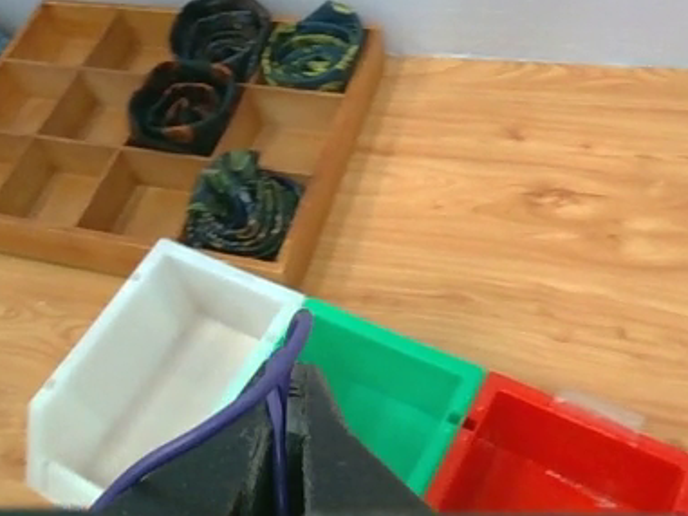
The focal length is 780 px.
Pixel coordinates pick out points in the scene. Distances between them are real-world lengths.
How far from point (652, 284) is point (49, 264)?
1.541 feet

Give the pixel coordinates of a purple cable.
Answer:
(188, 444)

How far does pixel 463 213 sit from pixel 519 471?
208 mm

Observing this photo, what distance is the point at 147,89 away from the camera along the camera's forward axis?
0.628 metres

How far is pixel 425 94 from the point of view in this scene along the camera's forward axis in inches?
26.82

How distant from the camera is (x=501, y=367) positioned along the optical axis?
20.45 inches

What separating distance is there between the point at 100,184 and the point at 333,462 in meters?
0.557

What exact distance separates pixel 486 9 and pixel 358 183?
0.597 ft

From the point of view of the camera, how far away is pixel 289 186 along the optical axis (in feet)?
1.921

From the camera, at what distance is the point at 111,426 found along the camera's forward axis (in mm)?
540

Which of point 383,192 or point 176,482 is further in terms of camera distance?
point 383,192

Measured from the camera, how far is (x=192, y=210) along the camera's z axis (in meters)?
0.558

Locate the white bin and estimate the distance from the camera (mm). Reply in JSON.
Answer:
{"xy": [105, 394], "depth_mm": 524}

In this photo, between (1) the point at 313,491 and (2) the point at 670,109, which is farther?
(2) the point at 670,109

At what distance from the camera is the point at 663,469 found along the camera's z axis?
0.396 meters

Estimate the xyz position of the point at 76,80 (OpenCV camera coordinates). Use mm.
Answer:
(-240, -160, 695)

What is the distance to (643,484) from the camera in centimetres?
41.8

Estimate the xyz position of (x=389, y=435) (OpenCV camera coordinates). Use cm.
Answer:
(2.9, 11.6, 50.3)

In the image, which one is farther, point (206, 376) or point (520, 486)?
point (206, 376)
